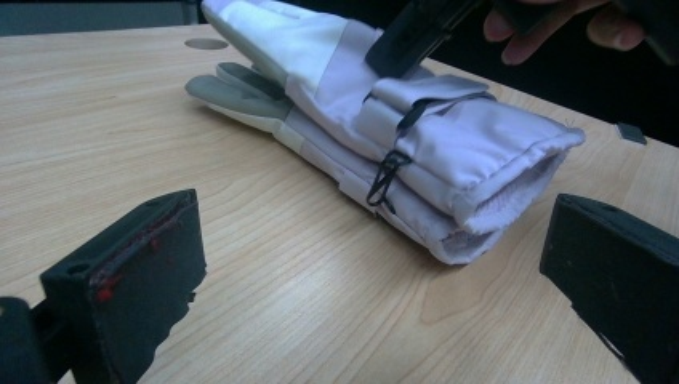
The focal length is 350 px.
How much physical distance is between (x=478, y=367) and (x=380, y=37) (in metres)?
0.164

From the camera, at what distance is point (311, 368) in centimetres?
12.5

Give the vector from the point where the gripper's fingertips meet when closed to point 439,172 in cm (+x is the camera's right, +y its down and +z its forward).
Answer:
(3.4, -1.6, 3.9)

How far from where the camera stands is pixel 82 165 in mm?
202

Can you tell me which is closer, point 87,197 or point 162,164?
point 87,197

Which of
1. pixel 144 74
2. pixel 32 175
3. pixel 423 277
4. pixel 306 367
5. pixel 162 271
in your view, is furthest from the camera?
pixel 144 74

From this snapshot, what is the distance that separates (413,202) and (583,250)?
0.093 m

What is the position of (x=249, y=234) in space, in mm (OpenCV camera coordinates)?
(-46, 21, 175)

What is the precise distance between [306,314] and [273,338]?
0.055ft

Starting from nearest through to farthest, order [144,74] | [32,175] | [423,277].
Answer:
[423,277] < [32,175] < [144,74]

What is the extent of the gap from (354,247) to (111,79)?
27.4 cm

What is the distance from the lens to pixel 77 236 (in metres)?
0.159

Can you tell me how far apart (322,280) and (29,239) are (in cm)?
13.3

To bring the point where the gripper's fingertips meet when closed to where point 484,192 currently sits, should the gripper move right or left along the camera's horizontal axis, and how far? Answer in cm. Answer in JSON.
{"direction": "right", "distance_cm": 4.9}

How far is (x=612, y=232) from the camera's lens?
71 millimetres

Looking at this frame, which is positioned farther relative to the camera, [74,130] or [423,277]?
[74,130]

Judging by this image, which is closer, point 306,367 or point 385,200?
point 306,367

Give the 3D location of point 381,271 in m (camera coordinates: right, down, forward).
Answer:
(0.020, 0.038, 0.168)

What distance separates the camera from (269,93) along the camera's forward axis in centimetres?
25.1

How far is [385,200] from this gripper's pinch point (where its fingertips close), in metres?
0.067

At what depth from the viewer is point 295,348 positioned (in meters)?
0.131

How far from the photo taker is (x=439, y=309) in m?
0.154

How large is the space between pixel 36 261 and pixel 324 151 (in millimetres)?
145

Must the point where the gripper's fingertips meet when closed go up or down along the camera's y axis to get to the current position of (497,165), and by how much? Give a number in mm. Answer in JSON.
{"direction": "up", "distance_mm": 19}

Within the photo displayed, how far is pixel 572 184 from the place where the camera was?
10.14 inches

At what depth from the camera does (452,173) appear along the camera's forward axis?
0.148m

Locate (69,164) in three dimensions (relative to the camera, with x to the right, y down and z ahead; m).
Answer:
(-0.158, -0.017, 0.201)
